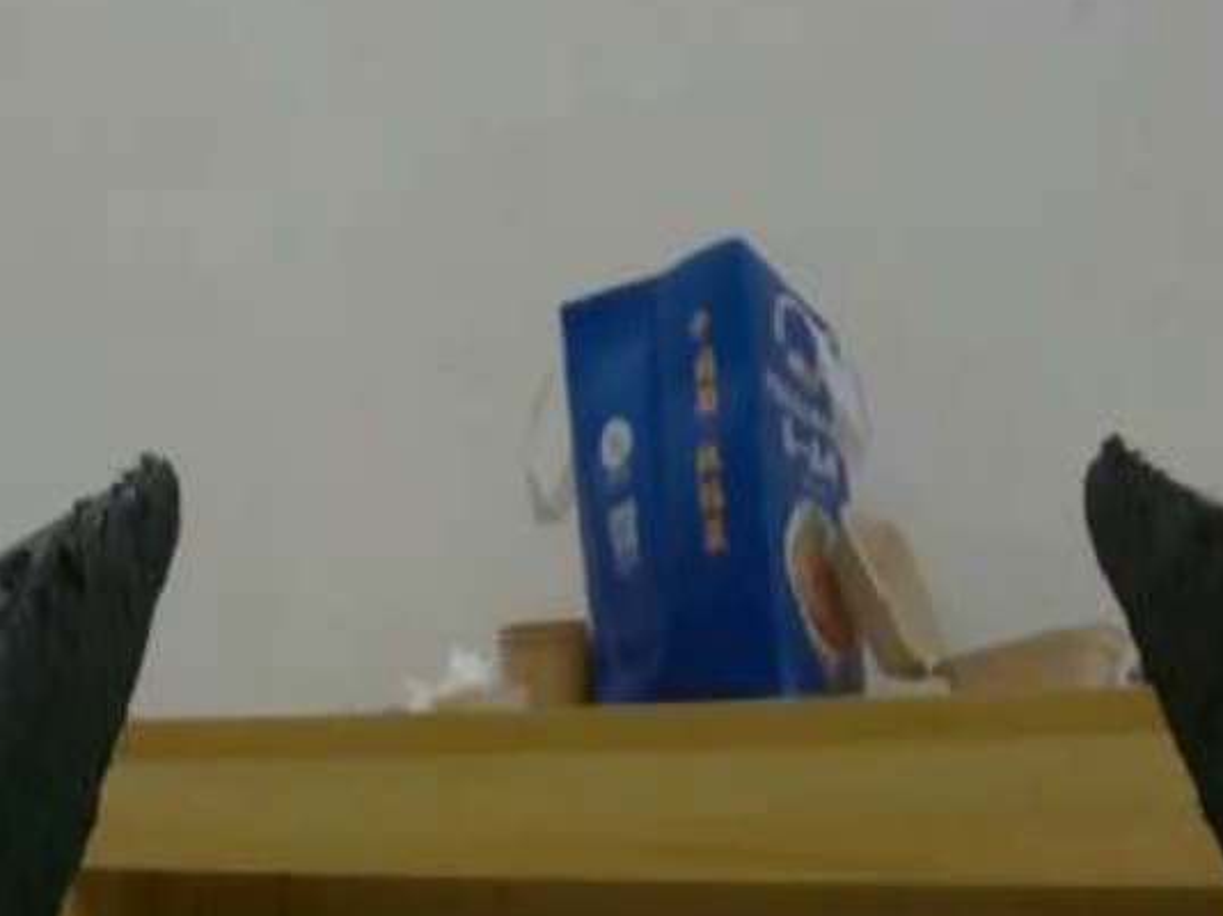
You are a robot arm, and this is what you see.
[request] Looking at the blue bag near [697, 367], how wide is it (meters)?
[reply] 0.256m
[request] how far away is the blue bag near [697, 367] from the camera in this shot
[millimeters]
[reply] 983mm
